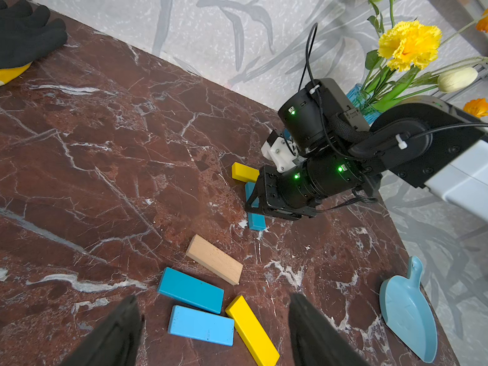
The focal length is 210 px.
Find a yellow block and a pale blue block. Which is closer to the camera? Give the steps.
Yellow block: pixel (246, 324), depth ≈ 29.5 cm
Pale blue block: pixel (194, 324), depth ≈ 26.6 cm
Comparison: 26.6 < 29.5
Closer to the camera: pale blue block
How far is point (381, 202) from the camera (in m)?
0.68
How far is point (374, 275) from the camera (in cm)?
49.1
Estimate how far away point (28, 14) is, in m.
0.37
